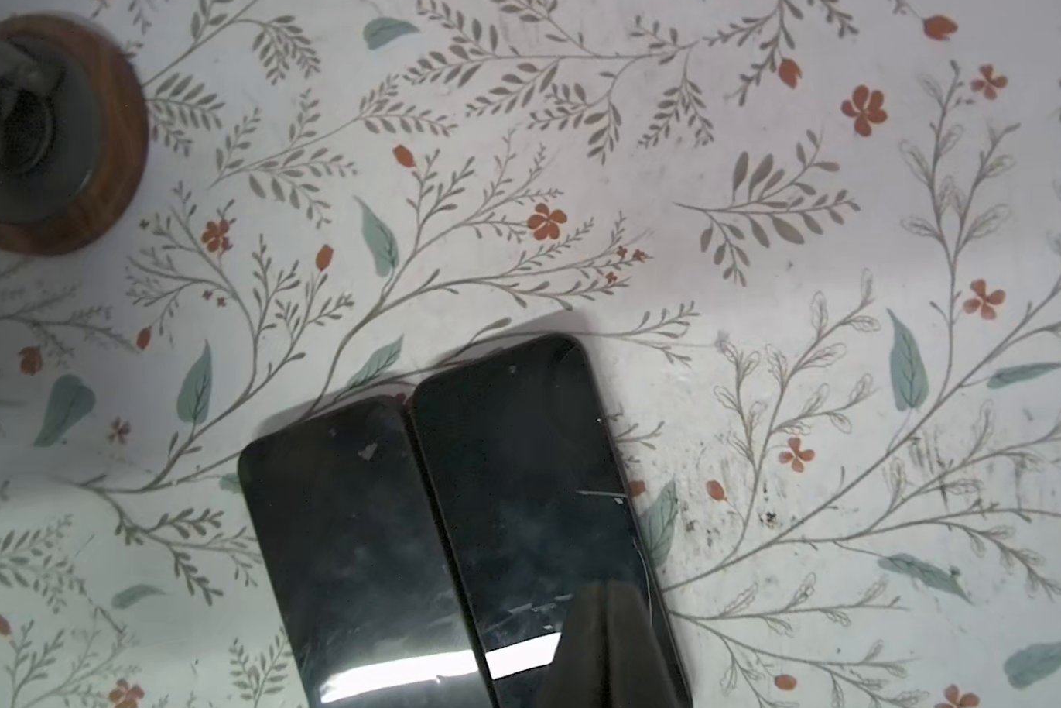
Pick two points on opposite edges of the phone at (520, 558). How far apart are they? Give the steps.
True size ≈ 7.0 cm
Edges: (459, 577), (635, 523)
Size in the image = √((635 - 459)² + (577 - 523)²) = 184 px
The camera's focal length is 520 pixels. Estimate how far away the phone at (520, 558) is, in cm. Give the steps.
Depth = focal length · true size / size in the image = 520 · 7.0 / 184 = 19.8 cm
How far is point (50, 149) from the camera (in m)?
0.21
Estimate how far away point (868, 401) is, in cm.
19.5
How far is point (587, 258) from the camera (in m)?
0.20
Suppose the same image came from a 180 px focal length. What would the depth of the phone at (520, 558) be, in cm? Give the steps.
Depth = focal length · true size / size in the image = 180 · 7.0 / 184 = 6.8 cm
